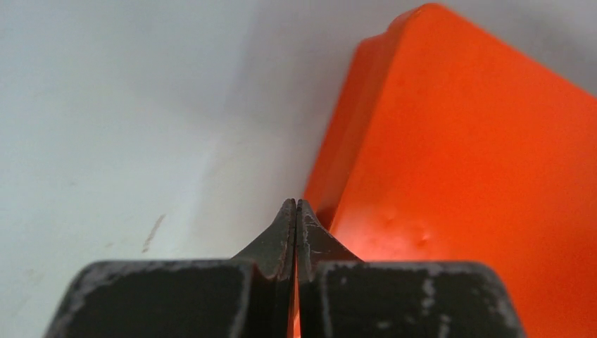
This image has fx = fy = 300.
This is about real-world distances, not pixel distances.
range the point at (48, 83) to the point at (120, 253) - 3.7 inches.
range the point at (218, 224) to the point at (395, 150) - 4.4 inches.
range the point at (90, 218) to the point at (37, 128) - 2.0 inches.
the point at (37, 128) depth from viewpoint - 5.7 inches.
the point at (48, 83) compared to the point at (218, 224), nearer - The point at (48, 83).
the point at (395, 150) z distance from camera - 5.5 inches.
distance camera to the point at (120, 253) - 6.7 inches.
